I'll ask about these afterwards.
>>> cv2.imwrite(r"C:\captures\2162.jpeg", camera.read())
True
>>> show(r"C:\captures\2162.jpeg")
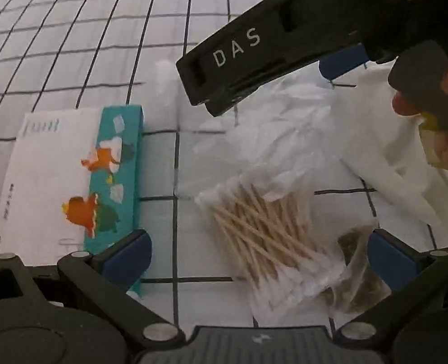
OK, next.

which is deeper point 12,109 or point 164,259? point 12,109
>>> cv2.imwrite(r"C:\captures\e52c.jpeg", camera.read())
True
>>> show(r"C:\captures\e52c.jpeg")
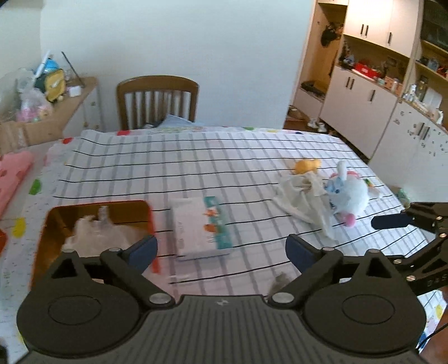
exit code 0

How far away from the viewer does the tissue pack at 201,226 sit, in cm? 32.4
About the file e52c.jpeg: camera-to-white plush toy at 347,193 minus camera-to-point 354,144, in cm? -171.6
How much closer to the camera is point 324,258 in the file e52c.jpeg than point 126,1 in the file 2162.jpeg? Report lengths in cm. 21.3
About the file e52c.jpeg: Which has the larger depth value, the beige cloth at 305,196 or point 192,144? point 192,144
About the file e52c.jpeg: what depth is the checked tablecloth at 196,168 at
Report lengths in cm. 46.8
